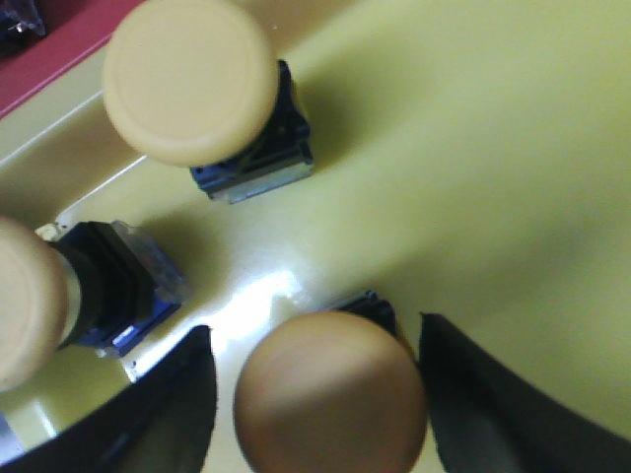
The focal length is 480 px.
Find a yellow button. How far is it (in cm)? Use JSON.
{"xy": [191, 69], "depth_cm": 10.7}
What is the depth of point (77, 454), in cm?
6.6
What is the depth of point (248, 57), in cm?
10.6
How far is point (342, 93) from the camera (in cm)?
18.3
